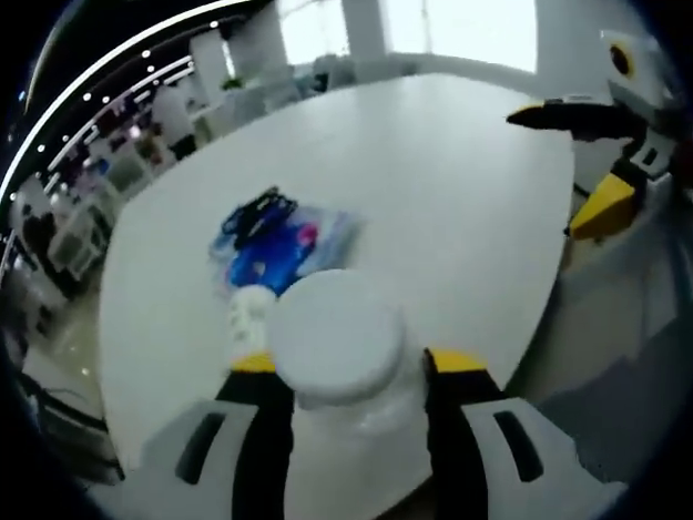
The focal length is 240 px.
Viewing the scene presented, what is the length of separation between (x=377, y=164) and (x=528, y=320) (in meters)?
0.370

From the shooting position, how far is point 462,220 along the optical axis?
0.300 meters

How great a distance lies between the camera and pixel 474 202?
320mm

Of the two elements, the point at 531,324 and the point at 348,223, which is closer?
the point at 531,324

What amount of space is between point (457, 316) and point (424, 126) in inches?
21.08

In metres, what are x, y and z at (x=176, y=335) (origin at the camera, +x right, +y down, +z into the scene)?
(-0.231, 0.104, 0.247)

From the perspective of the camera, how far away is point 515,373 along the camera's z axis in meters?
0.165

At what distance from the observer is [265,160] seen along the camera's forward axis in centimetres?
53.4

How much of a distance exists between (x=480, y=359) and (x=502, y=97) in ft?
4.551

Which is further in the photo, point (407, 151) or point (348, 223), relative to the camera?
point (407, 151)

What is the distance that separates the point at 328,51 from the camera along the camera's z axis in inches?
102.10

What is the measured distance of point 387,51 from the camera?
6.526 ft

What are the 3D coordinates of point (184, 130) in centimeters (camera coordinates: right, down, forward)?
(-176.0, -136.4, 179.5)

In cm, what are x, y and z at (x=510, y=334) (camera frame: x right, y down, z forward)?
(16.7, 7.8, 19.0)

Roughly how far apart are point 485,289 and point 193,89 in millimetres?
6395

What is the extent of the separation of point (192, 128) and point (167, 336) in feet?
8.665

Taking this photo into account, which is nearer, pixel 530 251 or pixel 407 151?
pixel 530 251

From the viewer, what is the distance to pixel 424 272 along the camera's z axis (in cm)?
25.8

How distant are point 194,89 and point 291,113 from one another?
541.8cm

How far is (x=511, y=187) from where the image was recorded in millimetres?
330

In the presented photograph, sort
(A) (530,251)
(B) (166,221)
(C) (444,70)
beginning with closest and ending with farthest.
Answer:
(A) (530,251) < (B) (166,221) < (C) (444,70)

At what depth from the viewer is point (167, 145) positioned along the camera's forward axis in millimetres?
1748

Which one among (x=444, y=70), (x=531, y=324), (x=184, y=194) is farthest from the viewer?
(x=444, y=70)
